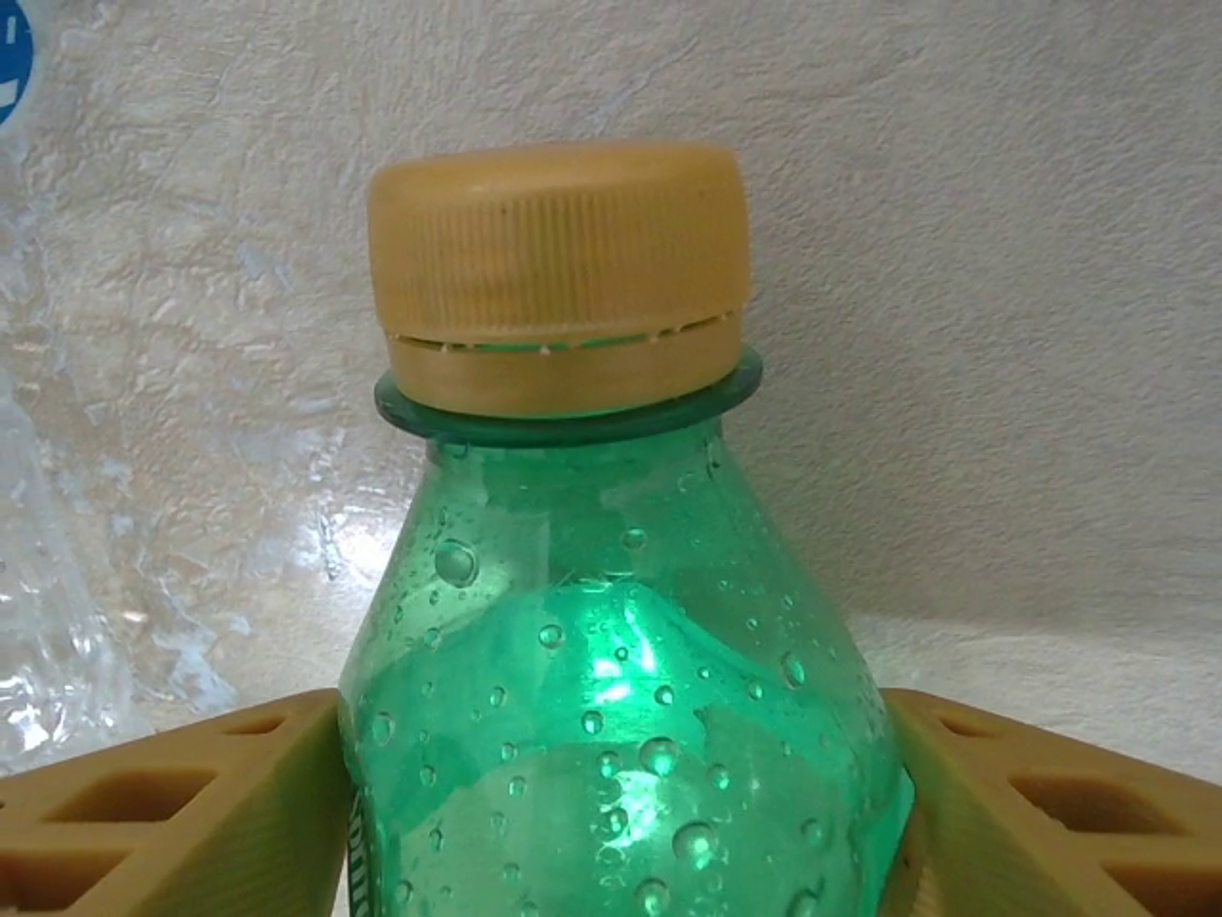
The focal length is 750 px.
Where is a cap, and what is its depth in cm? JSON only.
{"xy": [558, 266], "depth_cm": 5.7}
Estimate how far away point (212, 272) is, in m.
0.10
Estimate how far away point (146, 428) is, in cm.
11.8
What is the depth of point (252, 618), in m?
0.13
